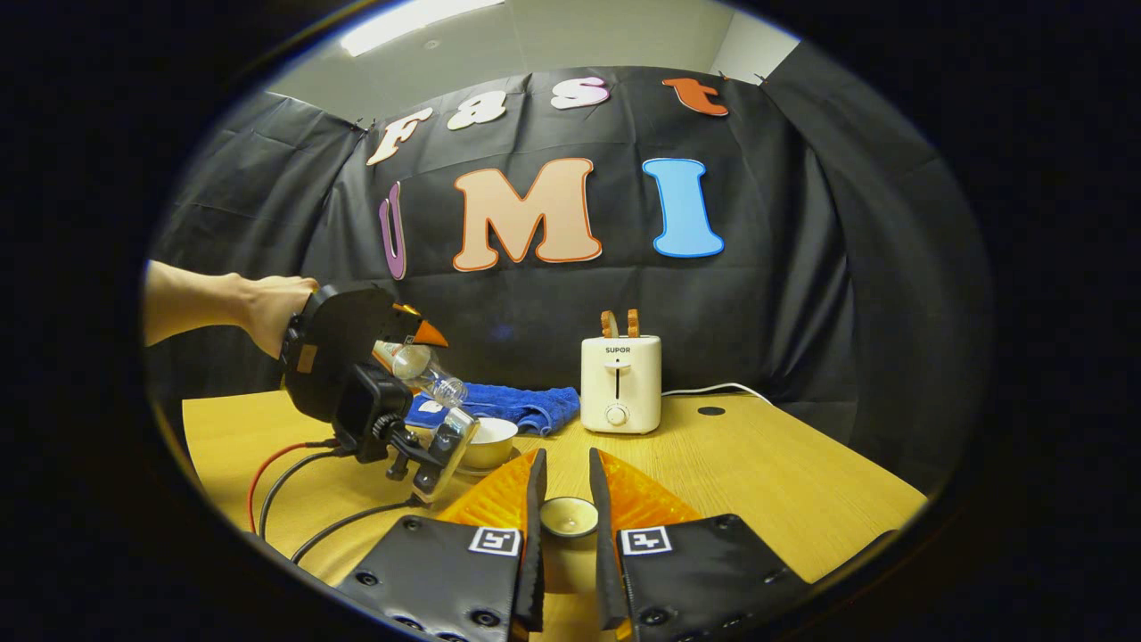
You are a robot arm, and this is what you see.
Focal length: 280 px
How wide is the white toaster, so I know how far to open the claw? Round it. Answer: around 5 inches
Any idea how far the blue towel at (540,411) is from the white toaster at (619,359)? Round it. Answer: around 6 inches
